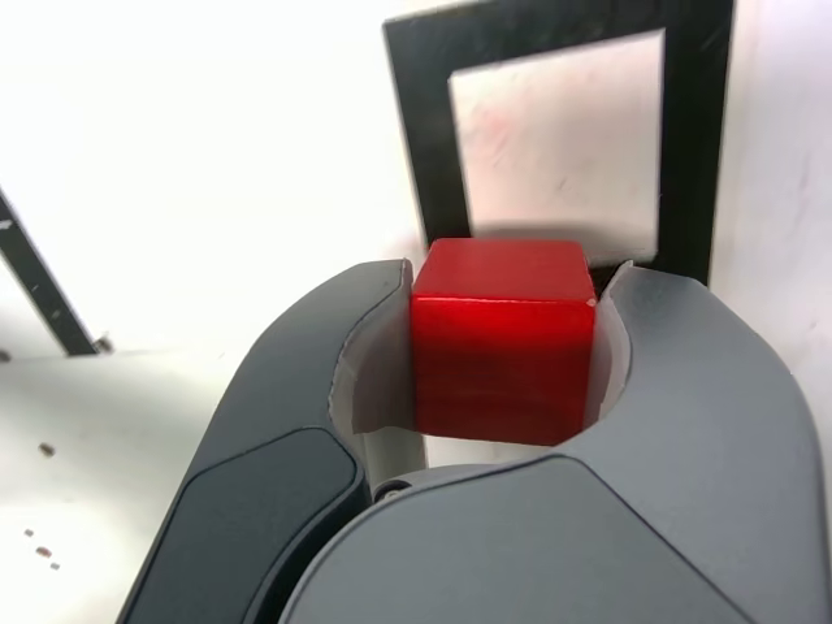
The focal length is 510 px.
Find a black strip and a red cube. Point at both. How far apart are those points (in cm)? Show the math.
Black strip: at (18, 250), depth ≈ 22.0 cm
Red cube: at (501, 308), depth ≈ 10.8 cm
Difference across the image ≈ 19.3 cm
Depth difference = 22.0 - 10.8 = 11.2 cm
Distance = √(difference across the image² + depth difference²) = √(19.3² + 11.2²) = 22.3 cm
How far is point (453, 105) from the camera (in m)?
0.161
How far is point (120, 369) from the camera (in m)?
0.247
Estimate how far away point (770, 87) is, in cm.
14.4
